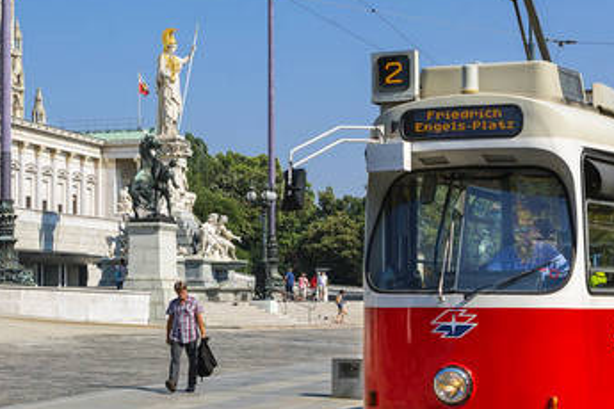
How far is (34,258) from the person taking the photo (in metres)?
71.3

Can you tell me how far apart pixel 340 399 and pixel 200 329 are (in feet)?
7.12

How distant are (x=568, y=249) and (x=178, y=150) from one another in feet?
172

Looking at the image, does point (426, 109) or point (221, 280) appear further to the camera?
point (221, 280)

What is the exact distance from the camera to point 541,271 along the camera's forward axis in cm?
1001

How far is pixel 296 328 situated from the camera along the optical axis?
162ft

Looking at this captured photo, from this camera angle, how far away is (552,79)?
1057 cm

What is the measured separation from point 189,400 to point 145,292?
23.7 meters

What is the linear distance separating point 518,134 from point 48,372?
47.7 feet

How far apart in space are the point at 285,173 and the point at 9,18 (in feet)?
103

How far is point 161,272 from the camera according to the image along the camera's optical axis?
142 ft

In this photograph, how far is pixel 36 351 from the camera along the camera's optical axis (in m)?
28.2

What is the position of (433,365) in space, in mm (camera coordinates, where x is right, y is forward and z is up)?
(884, 10090, -1131)

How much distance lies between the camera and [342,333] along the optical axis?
46162 mm

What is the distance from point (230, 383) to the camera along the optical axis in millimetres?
22323

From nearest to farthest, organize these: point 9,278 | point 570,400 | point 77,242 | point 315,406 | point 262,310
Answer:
point 570,400 → point 315,406 → point 9,278 → point 262,310 → point 77,242

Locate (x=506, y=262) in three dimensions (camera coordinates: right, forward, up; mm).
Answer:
(1392, 10058, -403)

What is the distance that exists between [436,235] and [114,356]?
18.2m

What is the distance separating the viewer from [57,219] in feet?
216

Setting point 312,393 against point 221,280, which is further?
point 221,280

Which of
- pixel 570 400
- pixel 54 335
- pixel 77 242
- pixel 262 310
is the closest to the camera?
pixel 570 400

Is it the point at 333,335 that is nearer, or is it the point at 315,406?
the point at 315,406

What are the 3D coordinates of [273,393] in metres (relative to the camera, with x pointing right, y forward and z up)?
(-0.49, 20.63, -2.74)
